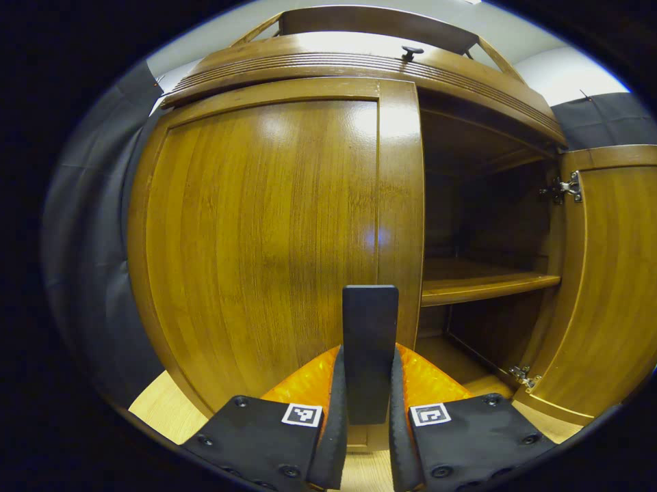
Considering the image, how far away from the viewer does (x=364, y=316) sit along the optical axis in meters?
0.11

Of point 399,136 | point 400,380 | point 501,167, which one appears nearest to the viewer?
point 400,380

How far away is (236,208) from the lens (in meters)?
0.15

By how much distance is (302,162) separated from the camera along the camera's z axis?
15.0cm

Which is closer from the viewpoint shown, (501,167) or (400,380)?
(400,380)

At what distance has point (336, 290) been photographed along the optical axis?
0.514 ft

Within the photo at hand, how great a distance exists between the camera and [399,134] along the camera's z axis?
5.72 inches

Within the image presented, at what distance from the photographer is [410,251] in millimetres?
149

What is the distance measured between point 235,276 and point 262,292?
2.5 cm

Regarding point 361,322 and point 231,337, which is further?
point 231,337

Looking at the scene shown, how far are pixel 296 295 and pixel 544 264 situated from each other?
17.57 inches

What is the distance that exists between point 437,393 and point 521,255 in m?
0.46

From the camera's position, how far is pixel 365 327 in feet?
0.35

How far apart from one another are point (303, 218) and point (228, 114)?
0.14 meters

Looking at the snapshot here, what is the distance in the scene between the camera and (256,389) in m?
0.17

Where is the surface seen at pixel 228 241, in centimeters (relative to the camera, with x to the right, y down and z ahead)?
(-7.7, -0.4, 15.4)

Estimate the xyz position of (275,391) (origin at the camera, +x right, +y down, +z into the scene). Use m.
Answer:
(-0.029, 0.078, 0.081)

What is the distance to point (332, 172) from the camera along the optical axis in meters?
0.15

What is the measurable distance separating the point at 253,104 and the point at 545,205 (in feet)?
1.64

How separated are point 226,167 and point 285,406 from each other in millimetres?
179

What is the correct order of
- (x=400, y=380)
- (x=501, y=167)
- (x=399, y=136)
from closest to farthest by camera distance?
(x=400, y=380) → (x=399, y=136) → (x=501, y=167)

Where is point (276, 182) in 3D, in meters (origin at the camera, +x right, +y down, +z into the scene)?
(-0.039, -0.052, 0.151)
